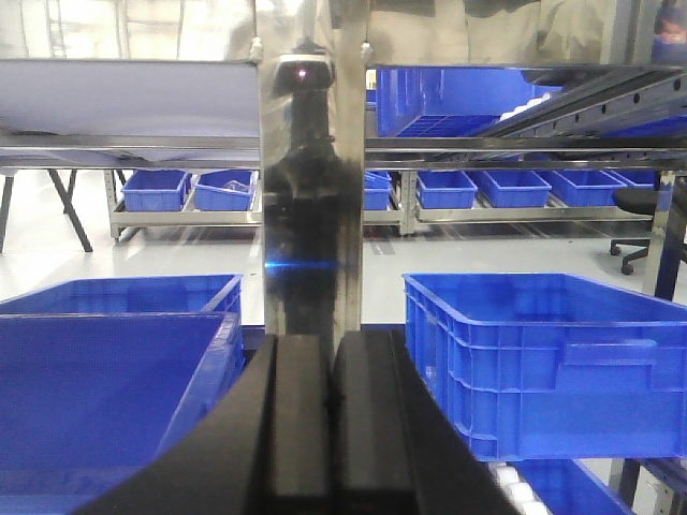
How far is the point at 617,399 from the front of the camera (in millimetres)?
590

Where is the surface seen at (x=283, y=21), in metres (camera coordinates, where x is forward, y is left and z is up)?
(0.216, 0.020, 0.086)

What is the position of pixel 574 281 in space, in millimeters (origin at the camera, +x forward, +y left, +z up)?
(938, -419, -84)

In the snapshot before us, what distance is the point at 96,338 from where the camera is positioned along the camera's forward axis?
1.719 feet

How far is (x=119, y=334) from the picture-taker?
523 millimetres

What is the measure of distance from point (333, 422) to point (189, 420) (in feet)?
0.887

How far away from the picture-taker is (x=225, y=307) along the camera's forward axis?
2.473 feet

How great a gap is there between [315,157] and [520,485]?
48.0cm

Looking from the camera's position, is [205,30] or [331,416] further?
[205,30]

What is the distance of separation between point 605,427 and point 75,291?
0.837 metres

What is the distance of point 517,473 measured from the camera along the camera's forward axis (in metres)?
0.604

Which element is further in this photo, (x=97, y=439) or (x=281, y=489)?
(x=97, y=439)

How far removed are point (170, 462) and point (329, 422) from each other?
27 mm

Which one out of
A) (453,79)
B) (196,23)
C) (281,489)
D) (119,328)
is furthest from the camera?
(453,79)

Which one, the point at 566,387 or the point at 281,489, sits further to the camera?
the point at 566,387

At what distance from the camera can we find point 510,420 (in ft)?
1.931

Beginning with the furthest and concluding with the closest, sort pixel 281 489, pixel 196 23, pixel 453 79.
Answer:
1. pixel 453 79
2. pixel 196 23
3. pixel 281 489

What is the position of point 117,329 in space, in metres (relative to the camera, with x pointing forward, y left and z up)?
(0.523, 0.212, -0.094)

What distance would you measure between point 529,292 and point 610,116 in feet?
1.579

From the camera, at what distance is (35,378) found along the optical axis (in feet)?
1.740

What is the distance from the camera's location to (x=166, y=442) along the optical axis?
31.6 cm

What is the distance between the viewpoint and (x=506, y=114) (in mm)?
611
